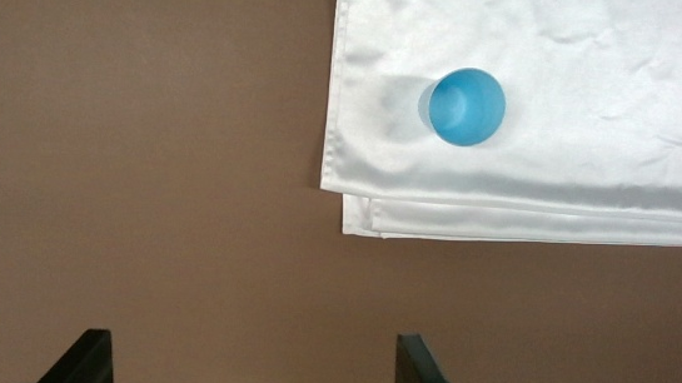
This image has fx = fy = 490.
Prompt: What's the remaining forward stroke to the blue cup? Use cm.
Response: ~31.2 centimeters.

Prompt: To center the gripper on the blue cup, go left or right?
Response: Right.

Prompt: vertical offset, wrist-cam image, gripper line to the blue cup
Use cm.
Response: Up: 10.0 centimeters.

